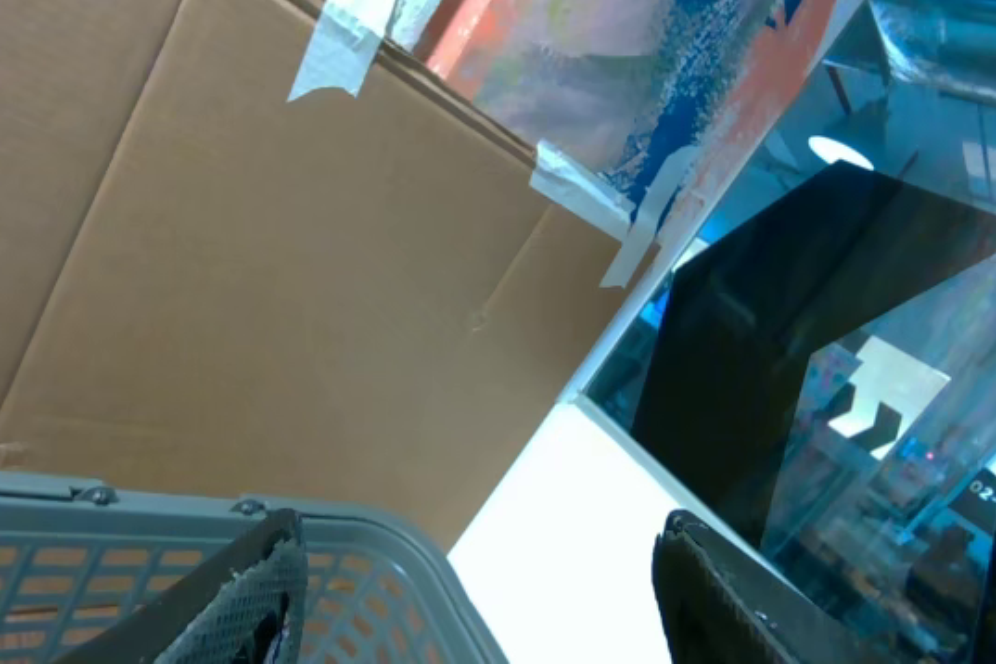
(1) sideways and vertical correction to aim the gripper at the grey basket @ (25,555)?
Solution: You'd go 0.267 metres left and 0.202 metres down.
(2) Measured only along the gripper's pointing direction, how far away from the fingertips is the grey basket?
Solution: About 0.187 metres.
